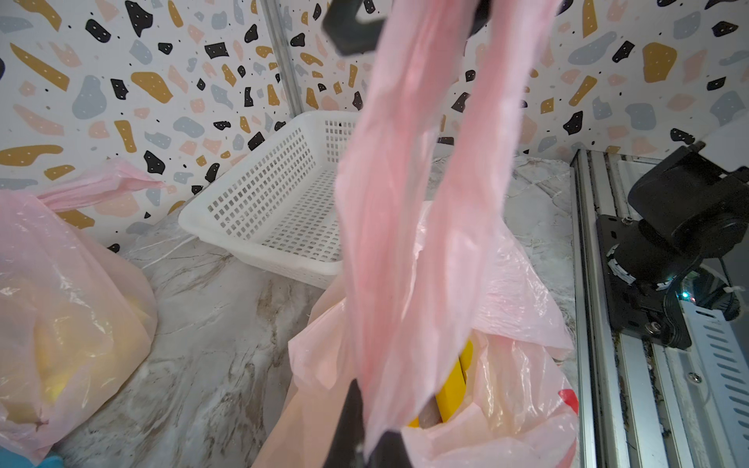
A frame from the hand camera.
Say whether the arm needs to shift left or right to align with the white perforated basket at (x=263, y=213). Left, that's it.
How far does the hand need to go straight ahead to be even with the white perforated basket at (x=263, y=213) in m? 0.364 m more.
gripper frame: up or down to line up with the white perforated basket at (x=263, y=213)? The gripper should go down.
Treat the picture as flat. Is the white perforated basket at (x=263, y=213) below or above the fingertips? In the picture, the white perforated basket at (x=263, y=213) is above the fingertips.
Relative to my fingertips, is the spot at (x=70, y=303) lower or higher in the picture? The spot at (x=70, y=303) is higher in the picture.
